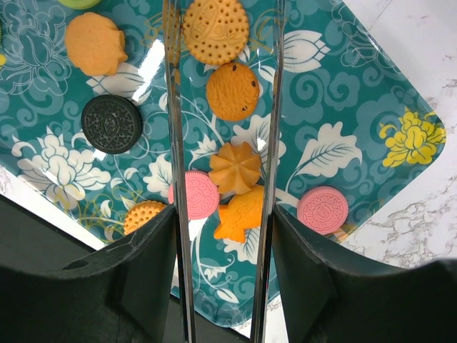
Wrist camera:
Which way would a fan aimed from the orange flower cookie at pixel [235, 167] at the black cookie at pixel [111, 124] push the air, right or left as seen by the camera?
left
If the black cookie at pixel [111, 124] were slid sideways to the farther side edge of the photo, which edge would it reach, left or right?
right
